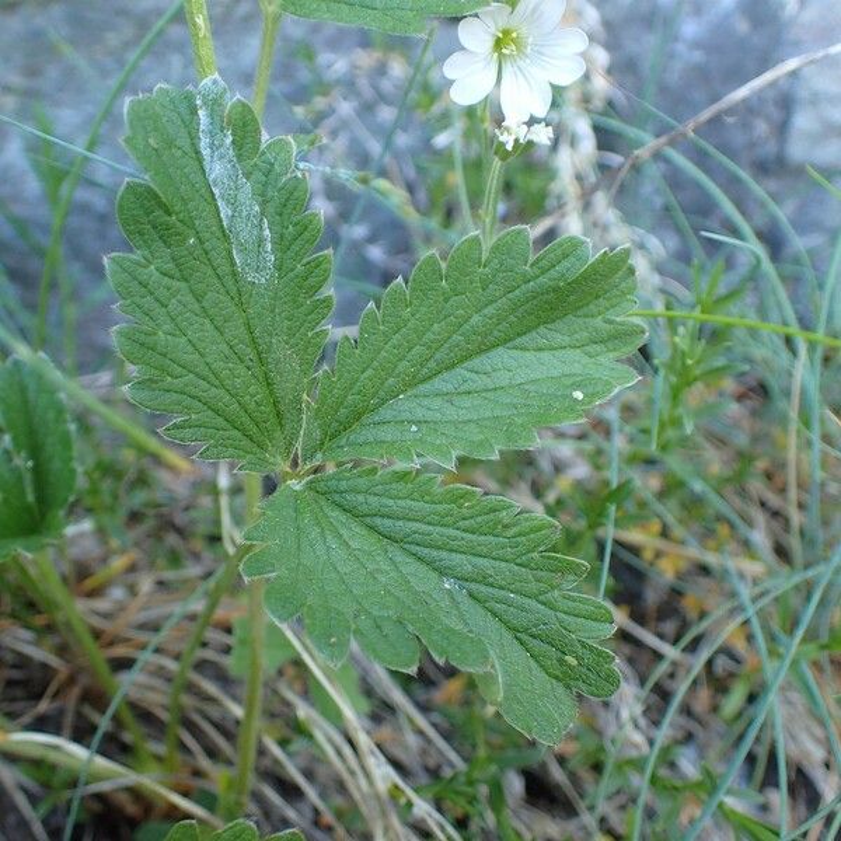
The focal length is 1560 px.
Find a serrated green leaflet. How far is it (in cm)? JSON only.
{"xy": [220, 276], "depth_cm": 17.2}
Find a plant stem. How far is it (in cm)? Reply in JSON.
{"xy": [253, 673], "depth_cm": 18.9}
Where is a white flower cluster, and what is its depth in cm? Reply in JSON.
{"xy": [524, 135], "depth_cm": 18.1}
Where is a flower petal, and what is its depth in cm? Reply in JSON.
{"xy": [523, 93], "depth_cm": 18.2}
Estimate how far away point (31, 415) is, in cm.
20.2
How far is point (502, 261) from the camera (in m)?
0.17
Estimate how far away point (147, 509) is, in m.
0.25
